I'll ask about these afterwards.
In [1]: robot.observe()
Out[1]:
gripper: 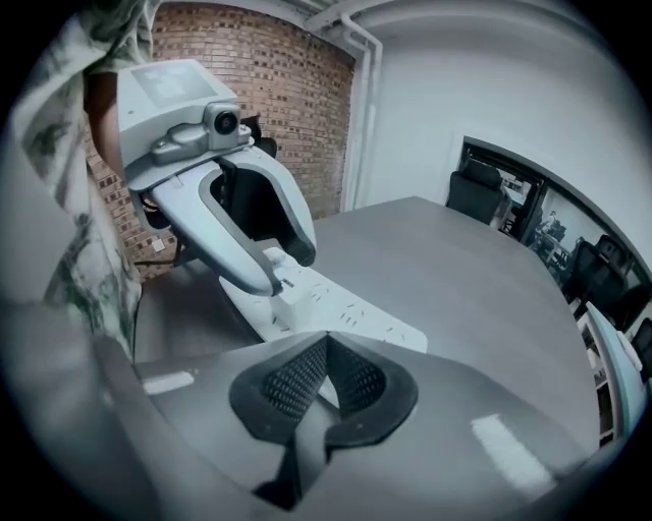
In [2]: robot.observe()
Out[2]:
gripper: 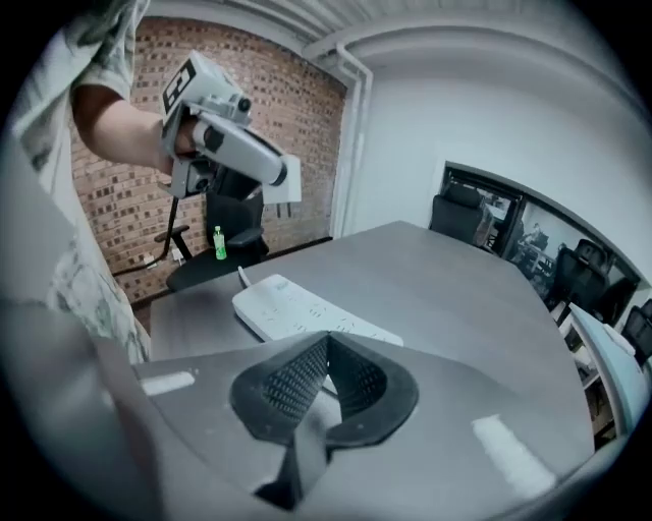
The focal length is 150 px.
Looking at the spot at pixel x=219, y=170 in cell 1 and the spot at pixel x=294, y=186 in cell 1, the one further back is the spot at pixel x=294, y=186 in cell 1.
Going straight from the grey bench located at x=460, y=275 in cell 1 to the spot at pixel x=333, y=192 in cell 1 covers 1.980 m.
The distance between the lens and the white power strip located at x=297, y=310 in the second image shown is 0.178 m.
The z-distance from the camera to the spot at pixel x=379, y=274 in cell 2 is 0.330 m.
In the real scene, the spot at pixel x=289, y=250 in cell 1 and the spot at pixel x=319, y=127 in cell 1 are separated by 1.847 m, point to point.
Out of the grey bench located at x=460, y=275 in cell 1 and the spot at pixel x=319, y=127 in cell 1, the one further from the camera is the spot at pixel x=319, y=127 in cell 1.
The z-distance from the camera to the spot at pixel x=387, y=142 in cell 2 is 1.366 m.
